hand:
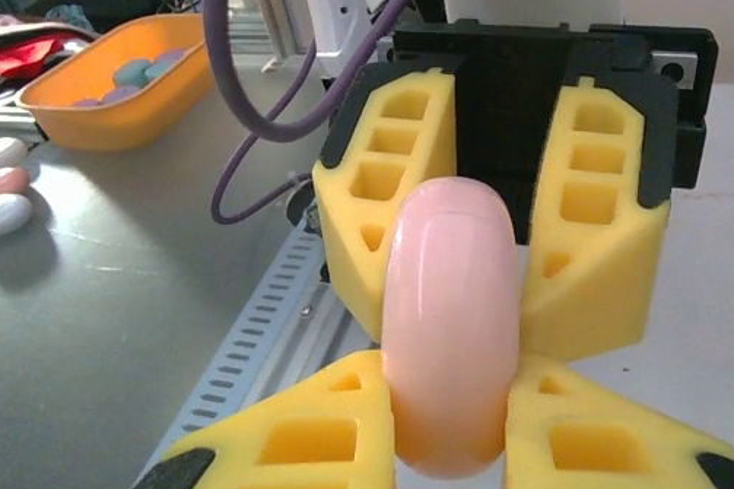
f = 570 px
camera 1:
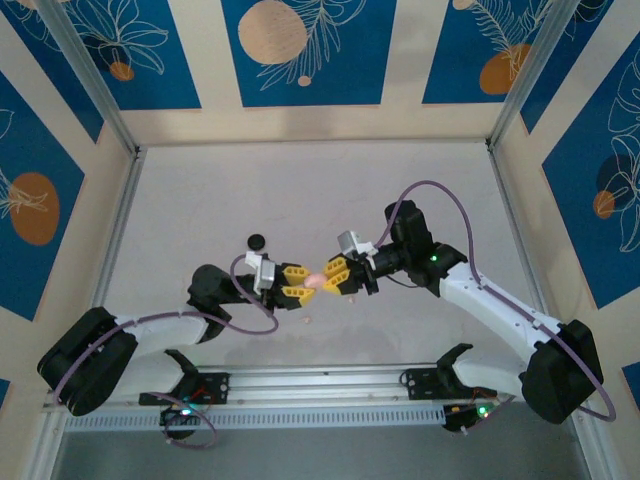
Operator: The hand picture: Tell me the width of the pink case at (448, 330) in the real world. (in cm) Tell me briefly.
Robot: A grasp on the pink case at (448, 330) requires a jaw opening of about 1.9 centimetres.
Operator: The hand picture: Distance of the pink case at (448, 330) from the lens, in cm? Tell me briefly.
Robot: Seen from the camera, the pink case at (448, 330) lies at a depth of 7.3 centimetres.
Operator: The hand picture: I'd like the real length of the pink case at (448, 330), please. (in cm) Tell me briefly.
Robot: Along its longest axis, the pink case at (448, 330) measures 4.3 centimetres.
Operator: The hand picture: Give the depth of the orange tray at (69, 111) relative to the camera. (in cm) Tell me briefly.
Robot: From where the picture was taken, the orange tray at (69, 111) is about 59.9 centimetres away.
